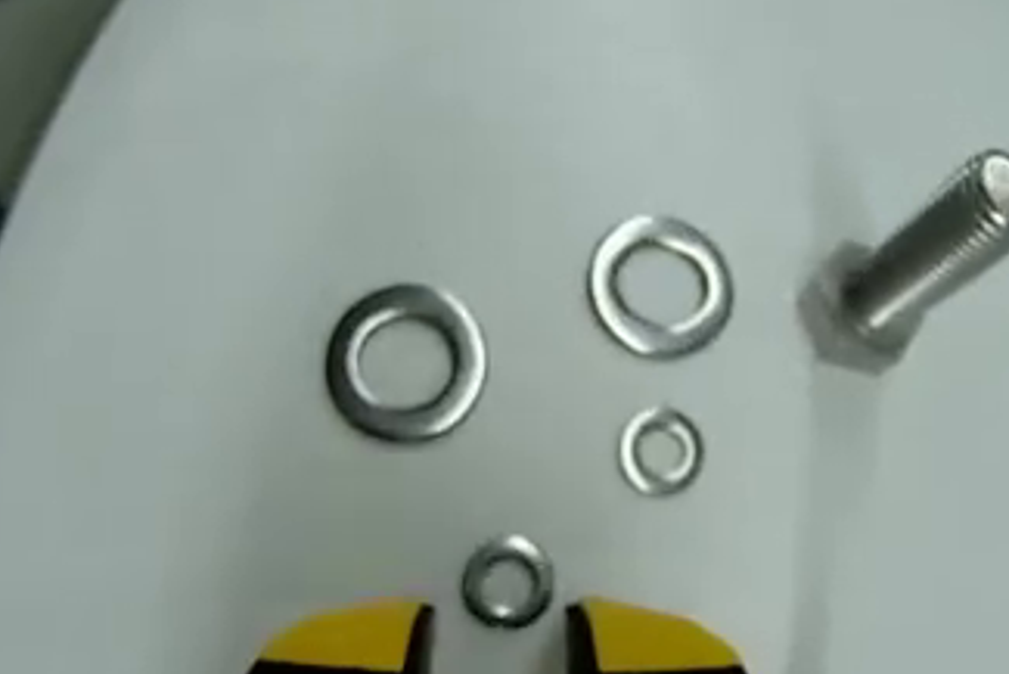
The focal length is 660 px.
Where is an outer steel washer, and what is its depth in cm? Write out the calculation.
Location: (408, 302)
Endpoints: (327, 363), (485, 363)
Size in the image = 485 − 327 = 158 px
Real size ≈ 3.5 cm
Distance = focal length × real size / size in the image = 660 × 3.5 / 158 = 14.6 cm
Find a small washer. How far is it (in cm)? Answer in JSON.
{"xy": [510, 551], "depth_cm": 13.1}
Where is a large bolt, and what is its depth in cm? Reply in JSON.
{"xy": [864, 305], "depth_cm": 13.0}
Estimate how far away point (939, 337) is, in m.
0.146
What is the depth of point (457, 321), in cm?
14.8
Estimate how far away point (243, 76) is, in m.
0.176
